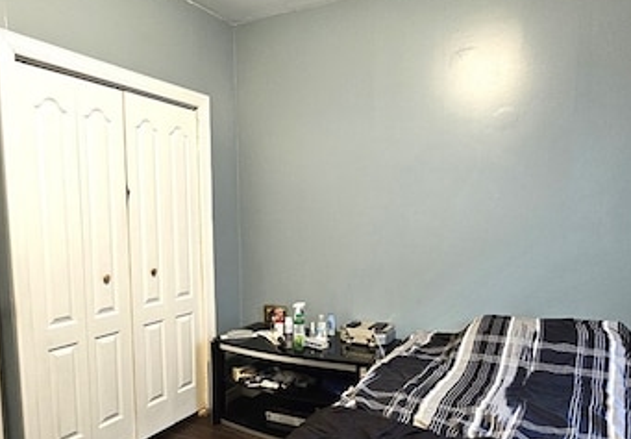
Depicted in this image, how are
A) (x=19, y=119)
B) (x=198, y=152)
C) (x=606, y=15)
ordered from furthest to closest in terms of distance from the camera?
(x=198, y=152)
(x=606, y=15)
(x=19, y=119)

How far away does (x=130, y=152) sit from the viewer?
106 inches

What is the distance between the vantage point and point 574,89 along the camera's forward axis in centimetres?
264

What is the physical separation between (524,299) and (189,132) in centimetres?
216

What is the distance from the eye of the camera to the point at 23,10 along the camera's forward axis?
2221 mm

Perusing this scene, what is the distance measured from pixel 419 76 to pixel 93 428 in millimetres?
2590

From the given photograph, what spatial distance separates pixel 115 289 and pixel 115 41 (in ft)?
4.15

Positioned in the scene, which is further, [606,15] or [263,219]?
[263,219]

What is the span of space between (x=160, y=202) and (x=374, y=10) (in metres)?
1.67

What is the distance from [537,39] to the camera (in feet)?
8.91

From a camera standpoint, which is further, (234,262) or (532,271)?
(234,262)

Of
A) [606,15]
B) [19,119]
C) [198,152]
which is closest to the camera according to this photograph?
[19,119]

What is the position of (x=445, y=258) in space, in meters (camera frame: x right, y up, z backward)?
(0.73, -0.24, -2.87)

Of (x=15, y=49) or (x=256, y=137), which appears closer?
(x=15, y=49)

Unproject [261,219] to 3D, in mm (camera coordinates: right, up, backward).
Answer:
(-376, -18, -3442)

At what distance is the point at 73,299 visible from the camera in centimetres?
233

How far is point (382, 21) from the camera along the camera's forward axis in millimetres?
3089

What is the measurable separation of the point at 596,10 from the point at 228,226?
7.74 ft

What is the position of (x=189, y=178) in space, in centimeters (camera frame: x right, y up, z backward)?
(-78, 23, -311)

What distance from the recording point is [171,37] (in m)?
3.03

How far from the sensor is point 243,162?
3524 mm

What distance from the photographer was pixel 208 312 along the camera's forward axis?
3180mm

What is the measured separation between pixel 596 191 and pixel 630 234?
0.26 meters
